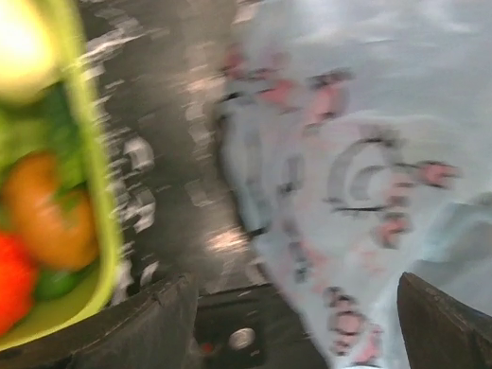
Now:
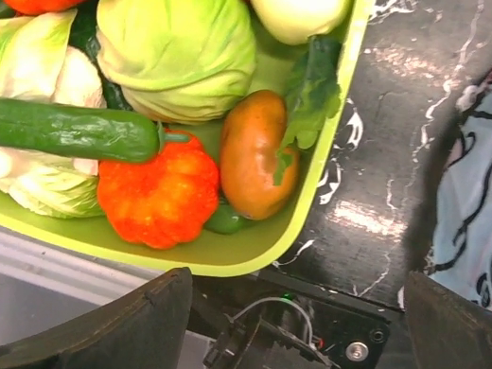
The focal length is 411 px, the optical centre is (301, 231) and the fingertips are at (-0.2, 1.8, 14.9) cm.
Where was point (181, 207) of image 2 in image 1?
out of view
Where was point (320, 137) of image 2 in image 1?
[88, 170]
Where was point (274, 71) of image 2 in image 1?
[34, 131]
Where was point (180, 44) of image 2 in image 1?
out of view
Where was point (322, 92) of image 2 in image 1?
[74, 131]
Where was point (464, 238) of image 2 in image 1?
[262, 199]
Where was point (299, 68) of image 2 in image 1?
[49, 121]
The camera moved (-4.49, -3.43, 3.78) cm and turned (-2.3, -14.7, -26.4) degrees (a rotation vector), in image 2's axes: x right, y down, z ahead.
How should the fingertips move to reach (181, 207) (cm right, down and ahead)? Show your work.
Match in image 1: out of view, so can't triangulate
Depth ≈ 25.7 cm
Right of the camera = (x - centre x) × depth / focal length = (181 - 301) × 25.7 / 411 = -7.5 cm
Down from the camera = (y - centre y) × depth / focal length = (207 - 231) × 25.7 / 411 = -1.5 cm
From the fingertips = (right, down, depth) - fingertips = (-7.5, -1.5, 25.7) - (-0.2, 1.8, 14.9) = (-7.3, -3.3, 10.8) cm
Would closing now pinch that exact spot? no
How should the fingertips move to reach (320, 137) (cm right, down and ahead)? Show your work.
Match in image 1: (88, 170)
Lens distortion: small
Corrected for the turn = (88, 170) rotated by (2.3, 14.7, 26.4) degrees = (251, 100)
Parallax in x = 251 - 320 = -69 px
Pixels from centre = 251 - 301 = -50 px
Depth = (focal length × move right - pixels from centre × move ahead) / parallax = (411 × (-4.49) - (-50) × 3.78) / (-69) = (-1845.39 - (-189)) / (-69) = -1656.39 / (-69) = 24.0 cm
Right of the camera = (x - centre x) × depth / focal length = (320 - 301) × 24.0 / 411 = 1.1 cm
Down from the camera = (y - centre y) × depth / focal length = (137 - 231) × 24.0 / 411 = -5.5 cm
From the fingertips = (right, down, depth) - fingertips = (1.1, -5.5, 24.0) - (-0.2, 1.8, 14.9) = (1.3, -7.3, 9.1) cm
Would closing now pinch that exact spot? no
